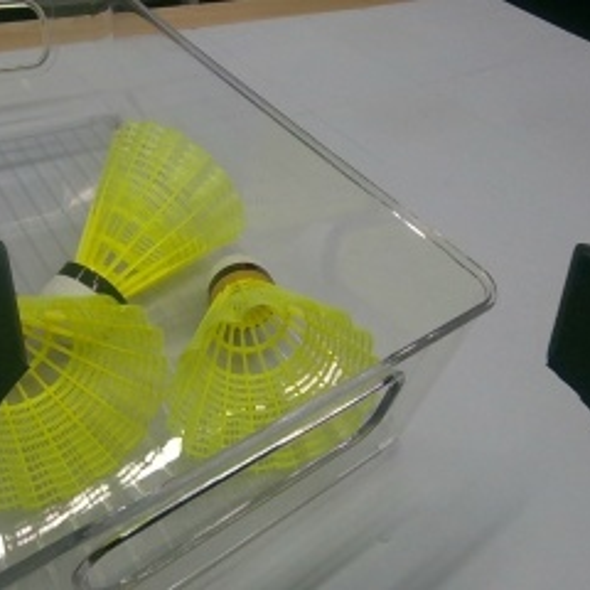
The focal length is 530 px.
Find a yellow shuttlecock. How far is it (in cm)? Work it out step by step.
Location: (67, 426)
Endpoints: (33, 508), (109, 298)
Size in pixels = sqrt((109 - 33)^2 + (508 - 298)^2) = 223 px
True size ≈ 6.9 cm
Depth = focal length * true size / size in pixels = 530 * 6.9 / 223 = 16.4 cm
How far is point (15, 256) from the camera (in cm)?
22.9
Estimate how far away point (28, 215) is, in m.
0.250
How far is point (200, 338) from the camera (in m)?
0.176
